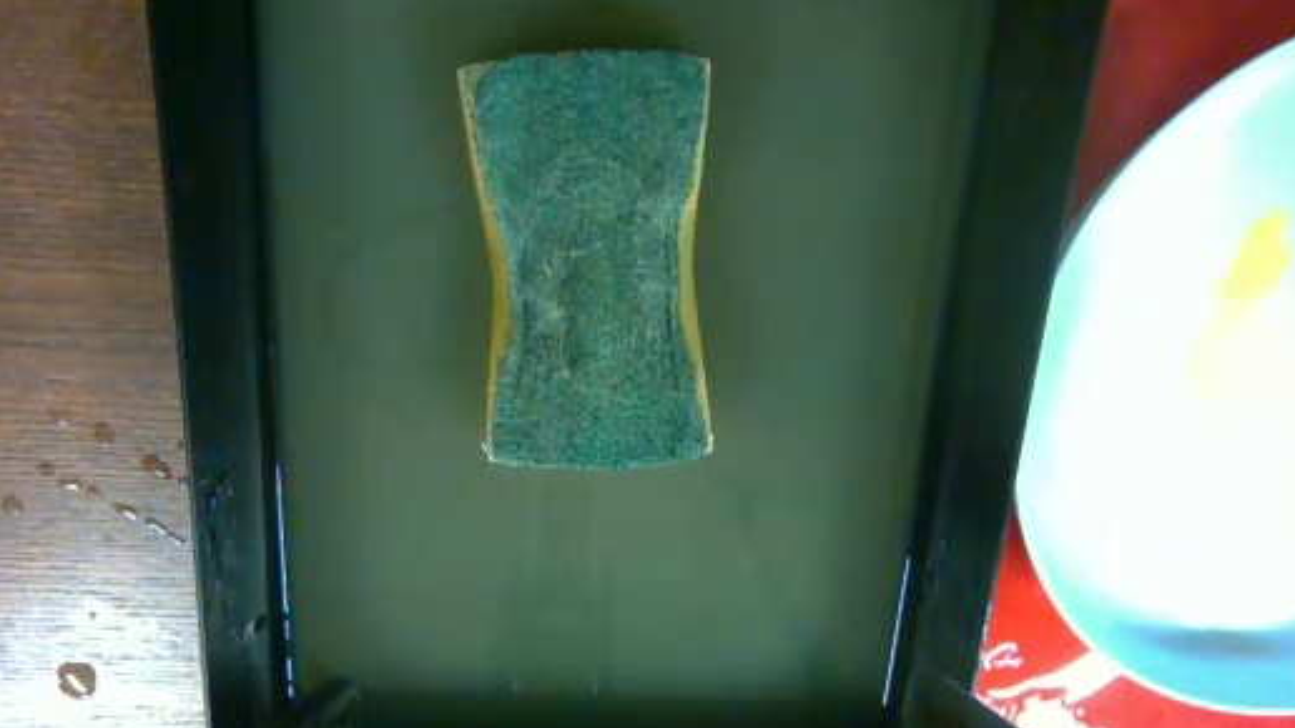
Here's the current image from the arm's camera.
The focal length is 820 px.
The longest measurement of the sponge is around 91mm.
The physical width of the sponge comes out to 46mm.
